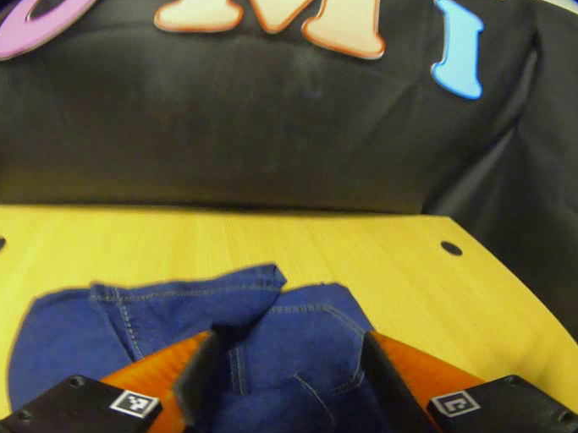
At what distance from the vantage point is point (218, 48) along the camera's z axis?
26.5 cm

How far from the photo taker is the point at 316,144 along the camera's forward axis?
0.388 metres

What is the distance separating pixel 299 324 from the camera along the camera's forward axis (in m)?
0.229

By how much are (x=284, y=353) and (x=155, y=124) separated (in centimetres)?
34.4

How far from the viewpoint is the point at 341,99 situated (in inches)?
13.65

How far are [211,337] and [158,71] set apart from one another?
13.29 inches

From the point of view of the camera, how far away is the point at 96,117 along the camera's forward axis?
0.278 meters

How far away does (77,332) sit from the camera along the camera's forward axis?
0.549 feet

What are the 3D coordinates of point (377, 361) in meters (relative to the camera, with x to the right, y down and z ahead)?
(0.043, 0.079, 0.108)

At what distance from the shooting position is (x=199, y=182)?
0.395 meters

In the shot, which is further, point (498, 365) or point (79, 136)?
point (79, 136)

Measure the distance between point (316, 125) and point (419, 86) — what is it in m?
0.194

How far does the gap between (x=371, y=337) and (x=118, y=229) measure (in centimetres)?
39.2

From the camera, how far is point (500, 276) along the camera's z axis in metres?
0.375

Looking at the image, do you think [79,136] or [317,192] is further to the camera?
[317,192]

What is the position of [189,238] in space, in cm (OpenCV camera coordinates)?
(-14.6, 3.5, 37.7)

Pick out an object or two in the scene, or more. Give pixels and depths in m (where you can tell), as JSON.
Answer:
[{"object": "dark blue jeans", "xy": [277, 379]}, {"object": "black cloth wall", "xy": [260, 134], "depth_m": 0.360}, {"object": "wooden table", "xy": [158, 248], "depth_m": 0.341}]

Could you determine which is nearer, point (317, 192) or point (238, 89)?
point (238, 89)
